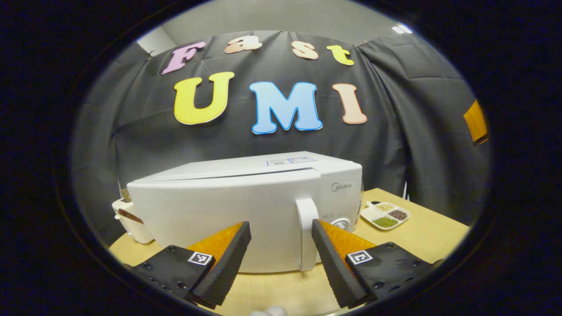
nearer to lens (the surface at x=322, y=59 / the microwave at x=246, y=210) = the microwave at x=246, y=210
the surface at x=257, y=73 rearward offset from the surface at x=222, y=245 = 54.6 cm
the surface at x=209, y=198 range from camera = 16.4 cm
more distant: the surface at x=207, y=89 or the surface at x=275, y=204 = the surface at x=207, y=89
